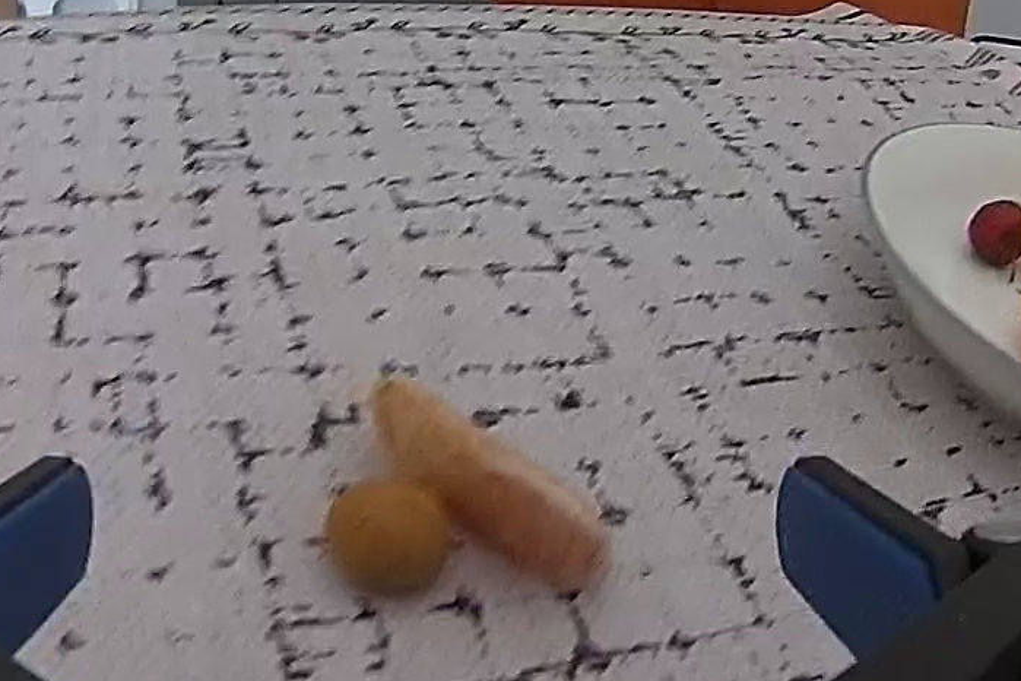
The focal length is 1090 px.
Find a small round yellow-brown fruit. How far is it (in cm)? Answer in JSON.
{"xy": [390, 537], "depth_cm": 22.5}
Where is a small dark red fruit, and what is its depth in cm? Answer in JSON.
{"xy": [999, 227], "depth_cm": 36.8}
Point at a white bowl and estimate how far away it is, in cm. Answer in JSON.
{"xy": [934, 174], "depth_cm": 38.6}
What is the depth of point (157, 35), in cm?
48.1
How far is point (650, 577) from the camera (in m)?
0.24
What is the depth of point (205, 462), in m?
0.26
